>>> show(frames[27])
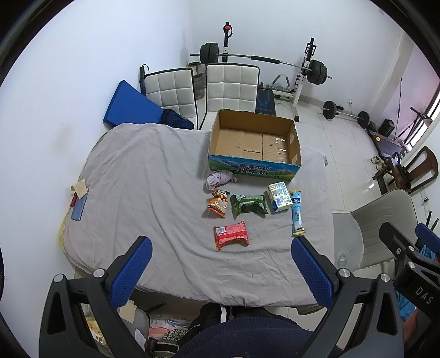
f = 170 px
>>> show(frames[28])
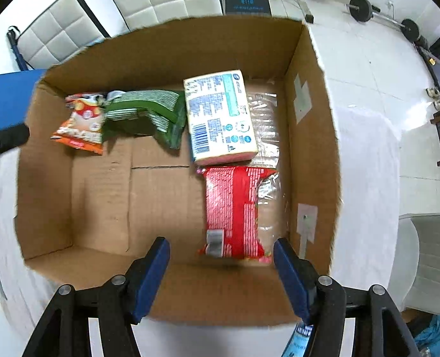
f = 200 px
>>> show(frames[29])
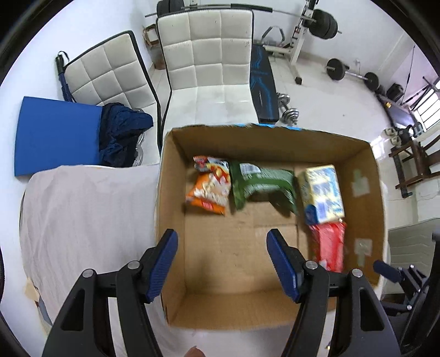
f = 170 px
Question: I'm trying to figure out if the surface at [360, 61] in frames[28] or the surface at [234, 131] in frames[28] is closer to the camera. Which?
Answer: surface at [234, 131] in frames[28]

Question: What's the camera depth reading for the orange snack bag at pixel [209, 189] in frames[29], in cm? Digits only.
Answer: 23.0

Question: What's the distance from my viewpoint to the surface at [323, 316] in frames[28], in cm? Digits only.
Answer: 4.9

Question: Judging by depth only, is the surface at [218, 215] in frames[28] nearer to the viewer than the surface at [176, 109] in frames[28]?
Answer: Yes

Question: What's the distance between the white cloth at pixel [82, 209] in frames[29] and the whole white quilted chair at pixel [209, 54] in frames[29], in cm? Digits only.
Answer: 72.8

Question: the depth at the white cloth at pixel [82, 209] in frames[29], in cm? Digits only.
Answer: 27.5

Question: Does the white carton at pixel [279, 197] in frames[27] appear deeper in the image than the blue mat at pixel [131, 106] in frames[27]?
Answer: No

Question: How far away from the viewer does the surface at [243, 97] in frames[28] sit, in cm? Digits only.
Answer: 18.0

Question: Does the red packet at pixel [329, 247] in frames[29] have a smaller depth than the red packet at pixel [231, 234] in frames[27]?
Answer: Yes

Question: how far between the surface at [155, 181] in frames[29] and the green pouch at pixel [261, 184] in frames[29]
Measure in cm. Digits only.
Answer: 19.1

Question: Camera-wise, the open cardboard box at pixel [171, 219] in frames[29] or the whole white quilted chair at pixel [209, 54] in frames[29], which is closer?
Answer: open cardboard box

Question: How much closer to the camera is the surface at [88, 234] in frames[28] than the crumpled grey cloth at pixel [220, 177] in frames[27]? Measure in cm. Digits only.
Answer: 37.3

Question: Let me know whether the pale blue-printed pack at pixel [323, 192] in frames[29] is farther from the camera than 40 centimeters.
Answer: No

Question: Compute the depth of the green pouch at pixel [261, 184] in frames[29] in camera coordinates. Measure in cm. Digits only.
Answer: 23.8

